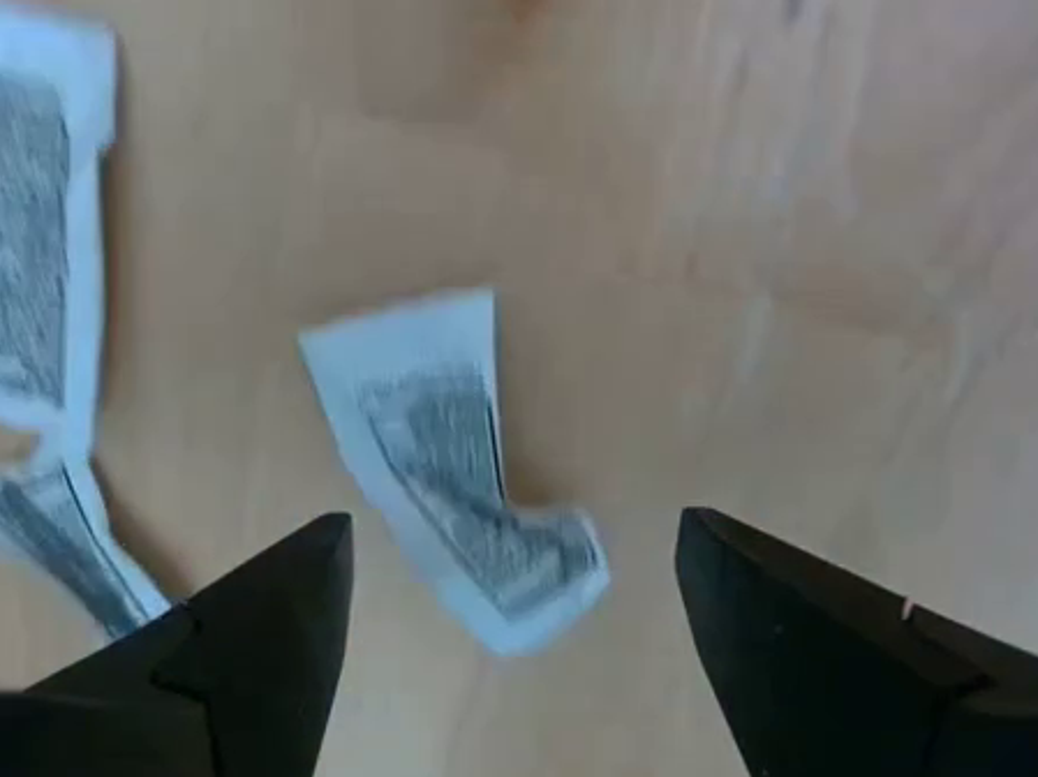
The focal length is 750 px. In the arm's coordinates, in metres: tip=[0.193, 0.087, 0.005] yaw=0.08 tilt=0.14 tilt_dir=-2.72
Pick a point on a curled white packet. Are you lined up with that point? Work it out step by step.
Curled white packet: at (449, 463)
Spot straight below the gripper: (515, 501)
Error right in the picture ≈ -0.011 m
Error up in the picture ≈ 0.006 m
Picture right, in the arm's axes = (cos(yaw), sin(yaw)) = (cos(0.08), sin(0.08)) = (0.997, 0.080)
Picture up, in the arm's axes = (-sin(yaw), cos(yaw)) = (-0.080, 0.997)
Move = error right × picture right + error up × picture up = -0.011 × (0.997, 0.080) + 0.006 × (-0.080, 0.997) = (-0.011, 0.005) m
Target = tip + move = (0.193, 0.087) + (-0.011, 0.005) = (0.182, 0.092) m
Distance to move = √((-0.011)² + 0.005²) = 0.012 m
Lined up (within 0.02 m)? 0.012 < 0.02, so yes
